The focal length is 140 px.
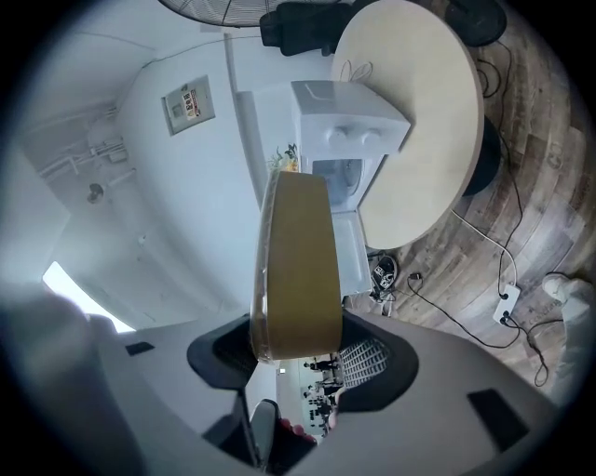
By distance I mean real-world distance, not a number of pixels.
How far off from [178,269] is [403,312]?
323.2 centimetres

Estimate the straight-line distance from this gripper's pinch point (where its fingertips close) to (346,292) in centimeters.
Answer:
49.7

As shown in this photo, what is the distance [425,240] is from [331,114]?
1.27 meters

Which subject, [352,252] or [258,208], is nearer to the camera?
[352,252]

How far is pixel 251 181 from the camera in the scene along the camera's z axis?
1.39m

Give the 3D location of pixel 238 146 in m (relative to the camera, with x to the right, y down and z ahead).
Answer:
(-0.591, -0.888, 1.143)

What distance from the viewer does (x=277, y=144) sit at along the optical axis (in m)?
1.27

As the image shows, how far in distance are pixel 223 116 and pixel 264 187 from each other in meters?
0.85

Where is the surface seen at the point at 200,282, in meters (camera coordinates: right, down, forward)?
(-1.921, 0.837, 2.313)

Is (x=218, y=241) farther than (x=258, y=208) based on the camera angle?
Yes

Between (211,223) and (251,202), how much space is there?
0.66m

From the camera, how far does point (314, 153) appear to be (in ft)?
0.92

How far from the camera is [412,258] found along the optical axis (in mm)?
1132

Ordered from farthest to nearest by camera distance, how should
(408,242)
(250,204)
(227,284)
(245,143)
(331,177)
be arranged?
(227,284)
(250,204)
(245,143)
(331,177)
(408,242)

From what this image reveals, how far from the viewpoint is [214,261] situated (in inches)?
82.94

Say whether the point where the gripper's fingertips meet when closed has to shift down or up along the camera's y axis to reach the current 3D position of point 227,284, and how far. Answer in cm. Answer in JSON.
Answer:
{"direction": "down", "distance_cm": 84.5}

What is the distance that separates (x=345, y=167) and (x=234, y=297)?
3.35 m

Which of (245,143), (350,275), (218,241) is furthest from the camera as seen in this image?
(218,241)

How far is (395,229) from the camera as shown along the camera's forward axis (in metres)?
0.37

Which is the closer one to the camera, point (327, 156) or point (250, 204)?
point (327, 156)

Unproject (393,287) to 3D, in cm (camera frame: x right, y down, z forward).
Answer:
(108.9, 57.6, 142.7)

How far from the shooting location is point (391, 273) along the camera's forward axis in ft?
4.57

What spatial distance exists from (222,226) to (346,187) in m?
1.67

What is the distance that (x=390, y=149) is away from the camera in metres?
0.27

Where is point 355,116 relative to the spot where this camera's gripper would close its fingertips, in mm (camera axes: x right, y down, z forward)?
(108, -279, 94)

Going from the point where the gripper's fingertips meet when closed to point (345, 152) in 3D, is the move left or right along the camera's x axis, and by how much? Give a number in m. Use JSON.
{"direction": "right", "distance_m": 0.110}

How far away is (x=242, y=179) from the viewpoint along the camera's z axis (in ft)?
4.47
